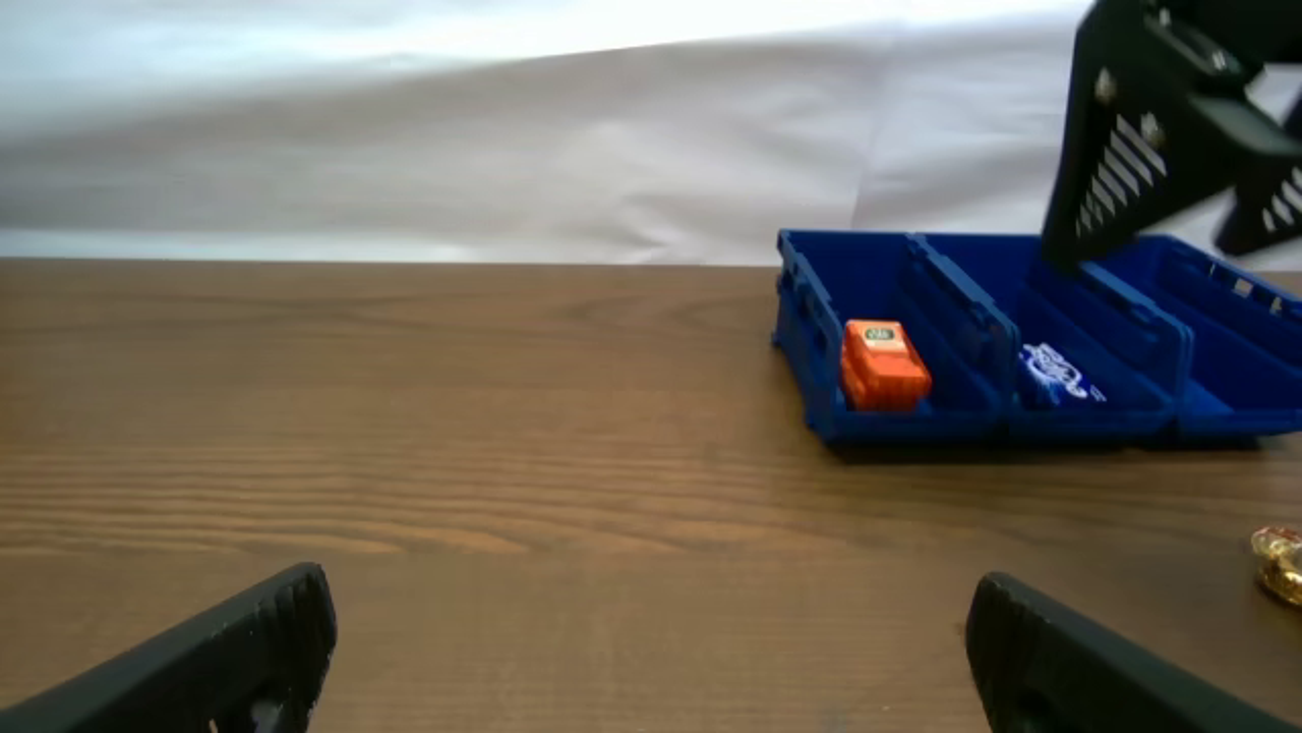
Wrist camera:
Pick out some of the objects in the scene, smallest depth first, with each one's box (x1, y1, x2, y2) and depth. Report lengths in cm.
orange box: [840, 320, 932, 411]; 38.7 cm
blue and white packet: [1017, 344, 1107, 409]; 39.5 cm
blue plastic bin: [926, 234, 1190, 442]; 40.1 cm
blue plastic bin: [1086, 236, 1302, 438]; 41.0 cm
blue plastic bin: [773, 230, 1013, 442]; 49.3 cm

